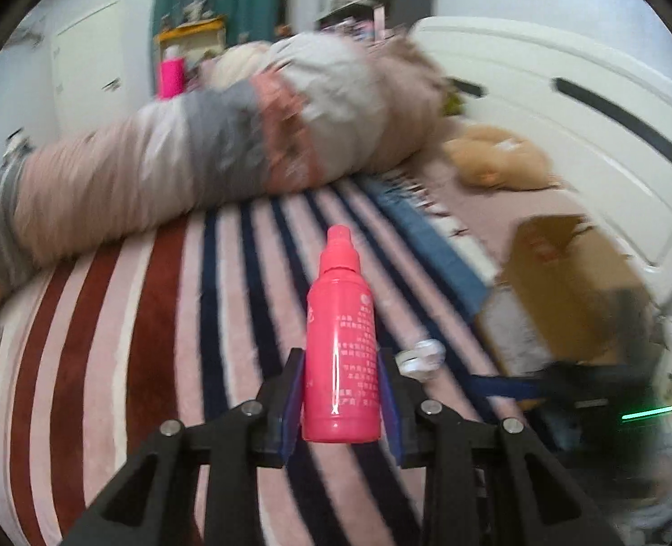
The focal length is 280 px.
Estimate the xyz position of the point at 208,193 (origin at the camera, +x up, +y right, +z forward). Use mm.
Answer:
(157, -250, 486)

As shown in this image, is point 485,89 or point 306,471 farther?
point 485,89

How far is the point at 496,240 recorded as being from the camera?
0.437 metres

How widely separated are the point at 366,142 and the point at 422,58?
32.1cm

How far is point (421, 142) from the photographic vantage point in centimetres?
62.5

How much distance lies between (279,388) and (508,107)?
1057 mm

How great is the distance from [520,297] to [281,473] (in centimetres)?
29.9

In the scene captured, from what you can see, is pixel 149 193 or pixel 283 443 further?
pixel 149 193

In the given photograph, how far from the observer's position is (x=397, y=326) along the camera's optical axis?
1.137 ft

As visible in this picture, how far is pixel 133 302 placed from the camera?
0.343m

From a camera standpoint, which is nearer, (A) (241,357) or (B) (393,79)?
(A) (241,357)

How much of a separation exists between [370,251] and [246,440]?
410 mm

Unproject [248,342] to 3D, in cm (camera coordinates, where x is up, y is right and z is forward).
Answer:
(-8.3, -10.6, 31.6)

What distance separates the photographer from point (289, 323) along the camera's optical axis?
341 millimetres

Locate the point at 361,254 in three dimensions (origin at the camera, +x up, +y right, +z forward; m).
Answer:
(0.031, 0.042, 0.451)

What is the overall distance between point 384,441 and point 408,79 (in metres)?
0.681

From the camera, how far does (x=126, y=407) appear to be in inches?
8.91

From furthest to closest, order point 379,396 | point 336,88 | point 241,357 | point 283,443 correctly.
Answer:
point 336,88, point 241,357, point 379,396, point 283,443

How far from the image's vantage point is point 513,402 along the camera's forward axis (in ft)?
0.851

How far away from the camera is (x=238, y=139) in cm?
45.6

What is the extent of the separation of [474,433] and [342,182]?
0.644m

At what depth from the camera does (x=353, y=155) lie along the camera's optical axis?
1.865ft

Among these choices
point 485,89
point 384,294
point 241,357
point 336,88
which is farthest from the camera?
point 485,89
